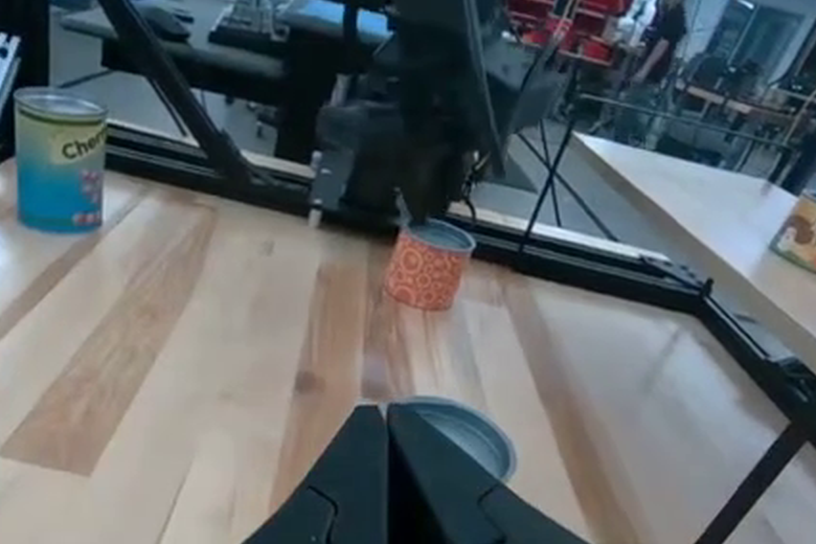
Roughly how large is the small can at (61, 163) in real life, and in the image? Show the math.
Physical size ≈ 10.7 cm
Opposite edges: (61, 90), (61, 230)
Size in the image = 230 - 90 = 140 px
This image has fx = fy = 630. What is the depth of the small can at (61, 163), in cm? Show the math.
Depth = focal length * physical size / size in the image = 630 * 10.7 / 140 = 48.1 cm
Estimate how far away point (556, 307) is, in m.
0.592
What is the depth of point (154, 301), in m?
0.447
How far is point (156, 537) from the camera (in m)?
0.279
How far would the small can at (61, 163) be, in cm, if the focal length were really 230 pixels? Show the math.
Depth = focal length * physical size / size in the image = 230 * 10.7 / 140 = 17.6 cm
